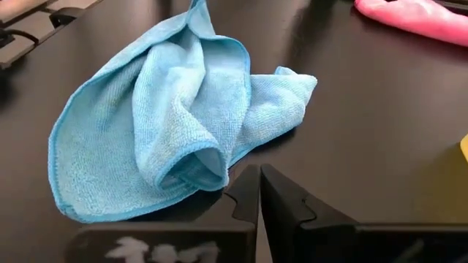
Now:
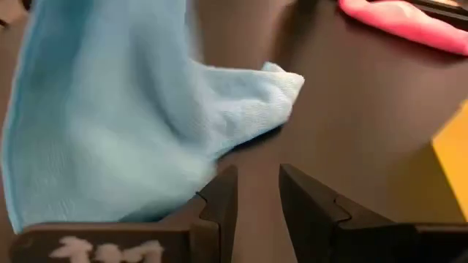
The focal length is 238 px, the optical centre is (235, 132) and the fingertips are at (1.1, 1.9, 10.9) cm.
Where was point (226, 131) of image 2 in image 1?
[241, 135]
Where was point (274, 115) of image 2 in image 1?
[287, 118]
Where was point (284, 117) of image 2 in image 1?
[297, 119]
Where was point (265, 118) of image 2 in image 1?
[278, 121]
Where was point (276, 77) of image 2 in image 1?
[288, 80]
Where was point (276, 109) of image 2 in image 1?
[289, 112]
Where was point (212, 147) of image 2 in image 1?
[231, 150]
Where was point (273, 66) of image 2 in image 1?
[285, 70]
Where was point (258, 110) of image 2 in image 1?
[270, 114]
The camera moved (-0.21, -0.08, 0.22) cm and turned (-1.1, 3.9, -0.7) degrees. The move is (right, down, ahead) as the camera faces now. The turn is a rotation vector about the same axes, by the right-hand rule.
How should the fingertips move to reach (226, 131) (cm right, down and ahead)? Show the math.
Same point in image 1: (241, 135)
Lens distortion: small
Corrected for the turn = (241, 135) rotated by (1.1, -3.9, 0.7) degrees = (225, 130)
Parallax in x = 225 − 226 = -1 px, too small to triangulate
Depth by eye ≈ 20.5 cm
Right of the camera = (x − centre x) × depth ÷ focal length = (226 − 235) × 20.5 ÷ 238 = -0.8 cm
Down from the camera = (y − centre y) × depth ÷ focal length = (131 − 132) × 20.5 ÷ 238 = -0.1 cm
From the fingertips = (right, down, depth) − fingertips = (-0.8, -0.1, 20.5) − (1.1, 1.9, 10.9) = (-1.9, -2.0, 9.6) cm
If I closed now, would that point be between the fingertips? no
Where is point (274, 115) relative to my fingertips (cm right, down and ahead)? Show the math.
Same point in image 1: (287, 118)
Lens distortion: small
Corrected for the turn = (287, 118) rotated by (1.1, -3.9, 0.7) degrees = (270, 114)
Parallax in x = 270 − 274 = -4 px, too small to triangulate
Depth by eye ≈ 22.4 cm
Right of the camera = (x − centre x) × depth ÷ focal length = (274 − 235) × 22.4 ÷ 238 = 3.7 cm
Down from the camera = (y − centre y) × depth ÷ focal length = (115 − 132) × 22.4 ÷ 238 = -1.6 cm
From the fingertips = (right, down, depth) − fingertips = (3.7, -1.6, 22.4) − (1.1, 1.9, 10.9) = (2.6, -3.5, 11.5) cm
If I closed now, would that point be between the fingertips? no
